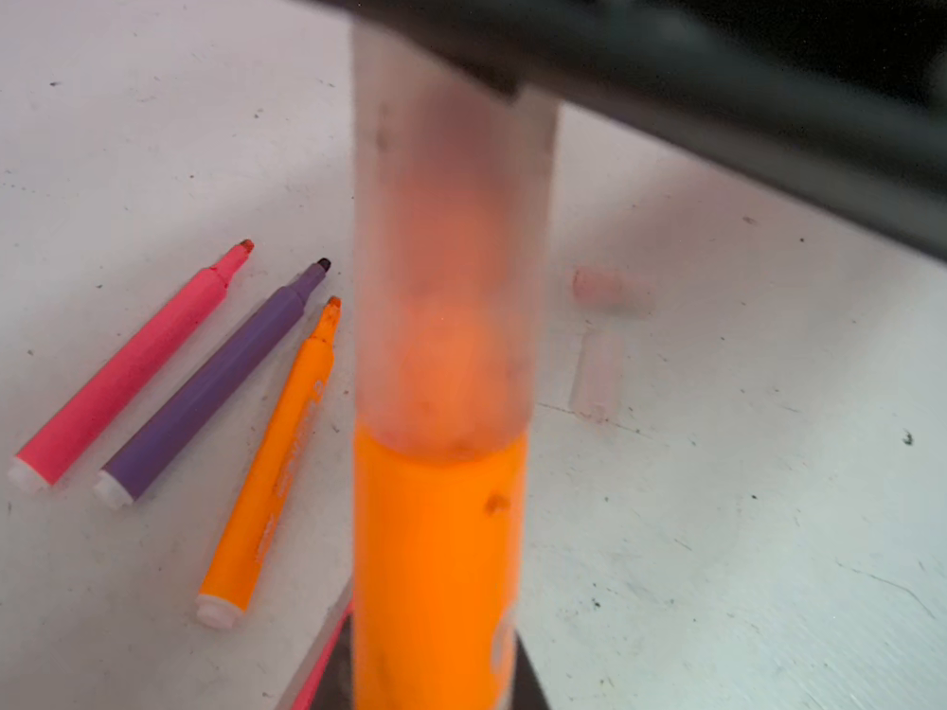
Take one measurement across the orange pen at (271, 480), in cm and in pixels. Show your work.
True size ≈ 11.6 cm
Edge pixels: (212, 626), (339, 313)
Size in pixels = √((339 - 212)² + (626 - 313)²) = 338 px
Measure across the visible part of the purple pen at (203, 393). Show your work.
True size ≈ 12.1 cm
Edge pixels: (104, 500), (329, 261)
Size in pixels = √((329 - 104)² + (500 - 261)²) = 328 px
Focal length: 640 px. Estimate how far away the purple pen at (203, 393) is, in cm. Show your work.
Depth = focal length · true size / size in pixels = 640 · 12.1 / 328 = 23.6 cm
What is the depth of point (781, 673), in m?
0.214
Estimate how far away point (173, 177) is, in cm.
31.0
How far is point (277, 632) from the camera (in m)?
0.202
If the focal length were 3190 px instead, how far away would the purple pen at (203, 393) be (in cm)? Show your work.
Depth = focal length · true size / size in pixels = 3190 · 12.1 / 328 = 117.7 cm
